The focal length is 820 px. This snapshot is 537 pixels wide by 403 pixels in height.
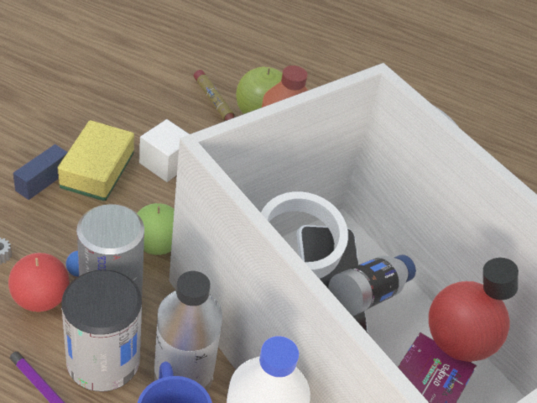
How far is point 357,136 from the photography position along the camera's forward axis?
0.938 m

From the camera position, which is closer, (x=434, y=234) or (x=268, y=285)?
(x=268, y=285)

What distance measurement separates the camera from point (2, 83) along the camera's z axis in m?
1.115

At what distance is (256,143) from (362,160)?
0.611 ft

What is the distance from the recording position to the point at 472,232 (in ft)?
2.799

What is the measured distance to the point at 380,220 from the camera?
0.978 m

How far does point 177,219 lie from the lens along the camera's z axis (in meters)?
0.841

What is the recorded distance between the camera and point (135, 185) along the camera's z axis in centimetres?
101.8

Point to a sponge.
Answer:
(96,160)

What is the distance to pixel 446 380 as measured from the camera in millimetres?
787

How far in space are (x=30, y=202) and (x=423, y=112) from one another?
47.3cm

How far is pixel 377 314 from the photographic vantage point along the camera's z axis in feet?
3.046

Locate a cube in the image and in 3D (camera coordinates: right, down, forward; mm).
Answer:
[161, 149], at (-131, -63, 1000)

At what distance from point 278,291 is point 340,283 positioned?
0.121m

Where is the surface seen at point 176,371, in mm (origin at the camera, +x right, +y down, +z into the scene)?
(-88, 163, 785)

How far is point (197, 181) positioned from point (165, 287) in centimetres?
19.5

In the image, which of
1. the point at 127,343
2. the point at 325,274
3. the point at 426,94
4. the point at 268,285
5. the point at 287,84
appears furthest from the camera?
the point at 426,94

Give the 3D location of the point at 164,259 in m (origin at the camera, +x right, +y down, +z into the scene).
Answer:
(-0.120, 0.067, 0.945)

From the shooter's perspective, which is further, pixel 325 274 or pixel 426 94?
pixel 426 94
